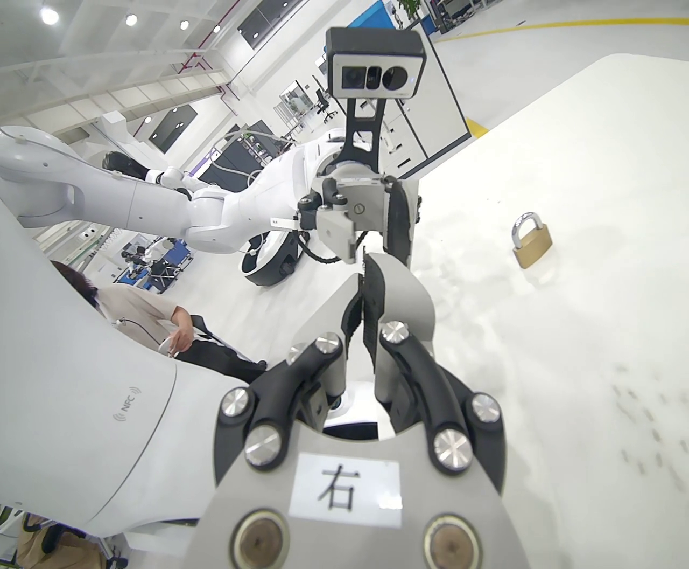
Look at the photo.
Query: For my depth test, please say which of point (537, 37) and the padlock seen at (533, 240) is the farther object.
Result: Point (537, 37)
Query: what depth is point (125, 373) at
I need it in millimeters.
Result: Approximately 294mm
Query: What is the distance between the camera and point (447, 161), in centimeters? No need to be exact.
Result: Approximately 56cm
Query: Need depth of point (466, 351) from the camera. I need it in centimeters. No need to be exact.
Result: Approximately 28cm
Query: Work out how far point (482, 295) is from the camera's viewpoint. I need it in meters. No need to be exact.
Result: Approximately 0.31m
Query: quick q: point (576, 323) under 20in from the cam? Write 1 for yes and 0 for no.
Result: 1
